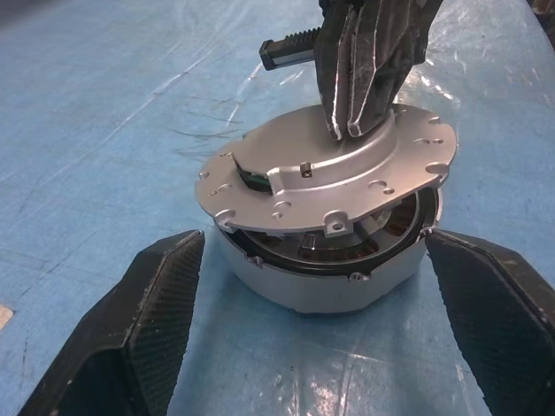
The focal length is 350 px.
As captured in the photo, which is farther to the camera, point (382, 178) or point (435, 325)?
point (435, 325)

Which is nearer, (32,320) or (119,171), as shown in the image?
(32,320)

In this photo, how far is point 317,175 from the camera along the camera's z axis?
0.353 ft

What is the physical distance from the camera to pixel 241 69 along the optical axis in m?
0.296

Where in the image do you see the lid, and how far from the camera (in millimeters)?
(346, 178), 108 millimeters

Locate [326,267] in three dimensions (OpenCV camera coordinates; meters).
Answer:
(0.016, 0.020, 0.114)

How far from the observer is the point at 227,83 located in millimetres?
280

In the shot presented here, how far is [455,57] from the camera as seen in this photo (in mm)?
294

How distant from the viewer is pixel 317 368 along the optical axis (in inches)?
4.99

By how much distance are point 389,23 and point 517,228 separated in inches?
4.69

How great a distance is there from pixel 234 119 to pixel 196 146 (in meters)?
0.036

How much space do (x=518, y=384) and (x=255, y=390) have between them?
85 mm

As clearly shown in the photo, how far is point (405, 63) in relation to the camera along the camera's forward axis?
111mm

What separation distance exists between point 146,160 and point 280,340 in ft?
0.466

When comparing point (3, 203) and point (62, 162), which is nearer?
point (3, 203)

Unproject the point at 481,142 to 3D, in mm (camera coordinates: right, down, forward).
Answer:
(125, -41, 213)

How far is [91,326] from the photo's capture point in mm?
62

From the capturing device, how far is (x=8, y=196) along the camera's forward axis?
0.201 meters

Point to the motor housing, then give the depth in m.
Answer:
[325, 279], 0.113 m
